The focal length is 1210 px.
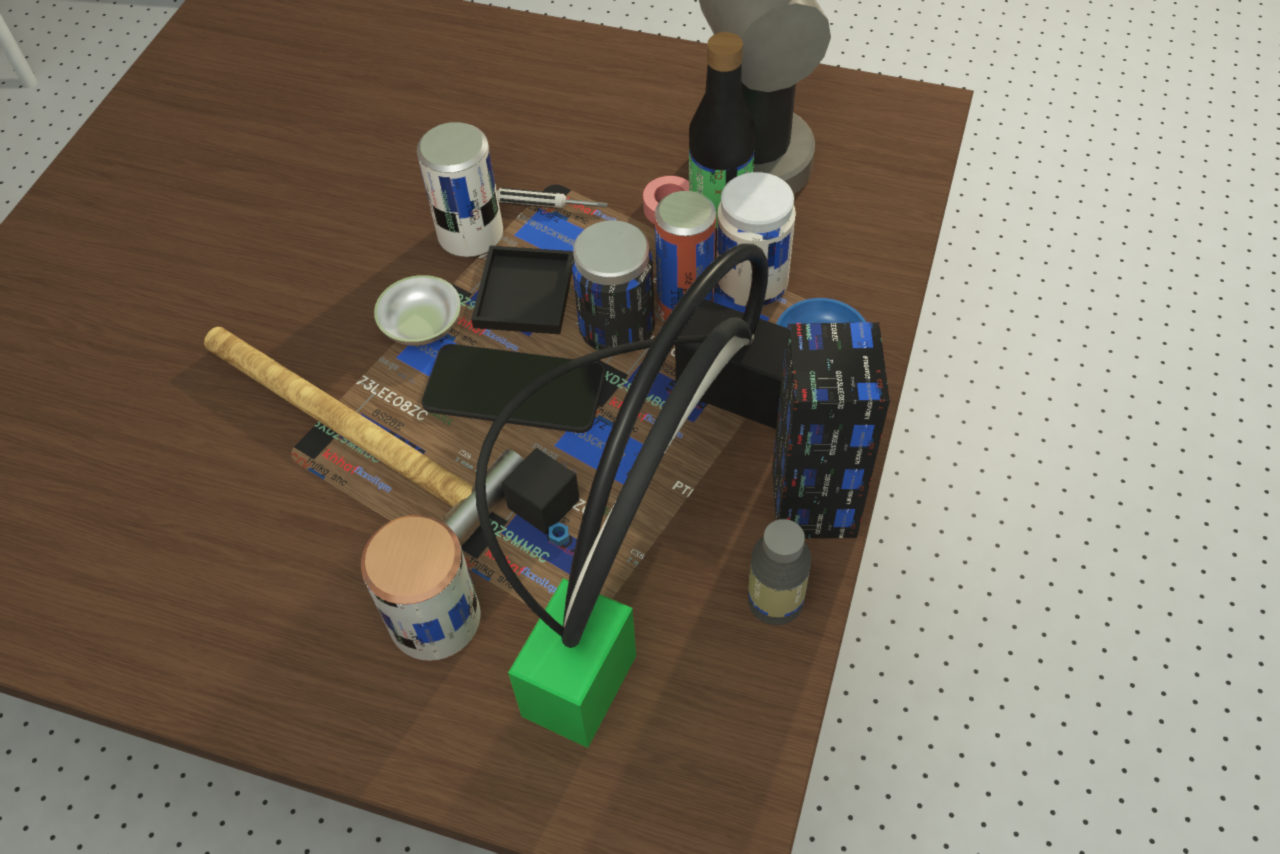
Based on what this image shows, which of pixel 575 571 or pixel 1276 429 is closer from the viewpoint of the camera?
pixel 575 571

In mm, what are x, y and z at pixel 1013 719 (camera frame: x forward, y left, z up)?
(1585, -491, -384)

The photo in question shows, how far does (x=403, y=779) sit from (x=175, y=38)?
0.950 metres

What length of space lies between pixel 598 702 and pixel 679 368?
0.316 meters

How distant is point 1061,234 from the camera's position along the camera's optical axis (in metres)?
2.062

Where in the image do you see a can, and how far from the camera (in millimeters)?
(460, 188), 1119 millimeters

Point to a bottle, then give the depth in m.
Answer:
(779, 573), 0.902 m

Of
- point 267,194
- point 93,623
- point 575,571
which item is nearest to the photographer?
point 575,571

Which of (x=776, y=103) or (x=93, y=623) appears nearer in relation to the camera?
(x=93, y=623)

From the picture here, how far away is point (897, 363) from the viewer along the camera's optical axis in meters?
1.109

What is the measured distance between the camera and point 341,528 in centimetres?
103.0

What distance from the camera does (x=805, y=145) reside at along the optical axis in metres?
1.225

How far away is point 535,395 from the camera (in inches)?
42.98

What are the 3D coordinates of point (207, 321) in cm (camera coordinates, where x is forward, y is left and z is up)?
(116.4, 41.7, 10.2)

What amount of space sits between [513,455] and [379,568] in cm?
19.0

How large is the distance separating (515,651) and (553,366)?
27.8cm

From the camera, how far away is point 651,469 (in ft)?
2.246

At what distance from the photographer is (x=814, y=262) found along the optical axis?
1182 millimetres

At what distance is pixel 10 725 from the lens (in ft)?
5.330
